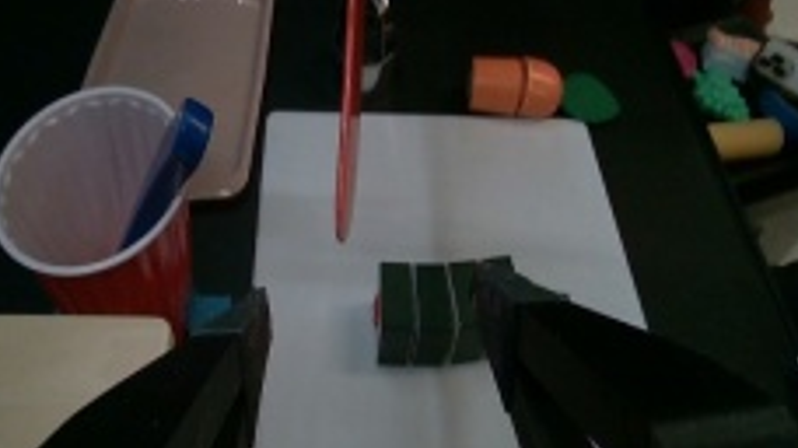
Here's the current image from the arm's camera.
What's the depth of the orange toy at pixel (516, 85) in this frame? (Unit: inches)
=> 18.1 in or so.
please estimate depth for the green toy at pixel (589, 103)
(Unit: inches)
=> It's roughly 18.9 in from the lens.
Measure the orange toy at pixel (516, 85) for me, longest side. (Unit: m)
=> I'd guess 0.078 m.
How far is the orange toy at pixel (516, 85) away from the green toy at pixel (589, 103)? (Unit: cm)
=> That's roughly 7.5 cm.
